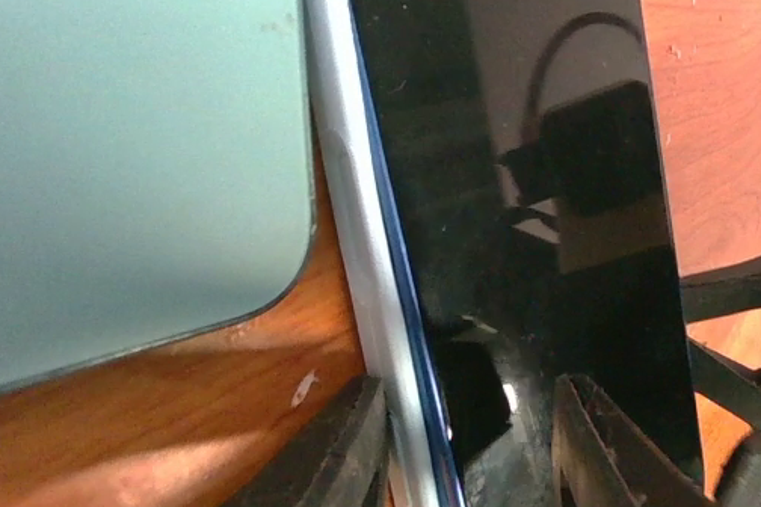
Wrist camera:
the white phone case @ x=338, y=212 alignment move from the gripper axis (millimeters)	left: 19 / up: 33
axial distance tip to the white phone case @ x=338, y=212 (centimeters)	0.6
